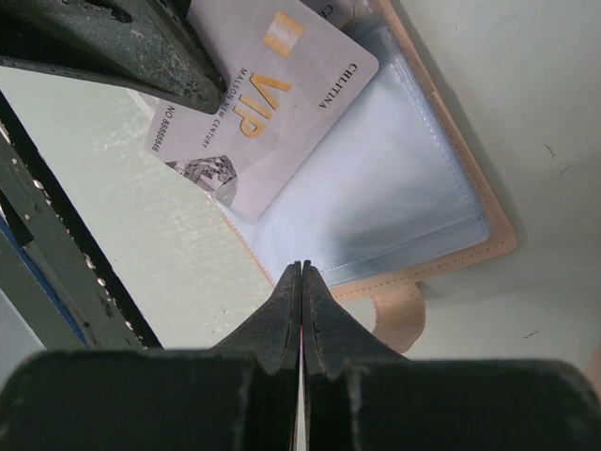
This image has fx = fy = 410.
Please tell me the depth of pixel (210, 123) as seen from the camera. Round it.
=> About 6 in.
Is pixel (185, 103) at a shallower depth than pixel (13, 214)? Answer yes or no.
=> Yes.
Estimate how far from the lens pixel (547, 128) is. Round it.
=> About 5 in.
How far from the camera would you say pixel (357, 74) is? Round it.
=> About 5 in.
How far does pixel (130, 327) lie from the point of view of this shot? Round it.
=> About 10 in.
Estimate the camera's range to pixel (218, 26). Round it.
=> About 5 in.
Estimate the true distance between pixel (357, 74) and pixel (218, 26). Round it.
=> About 2 in.
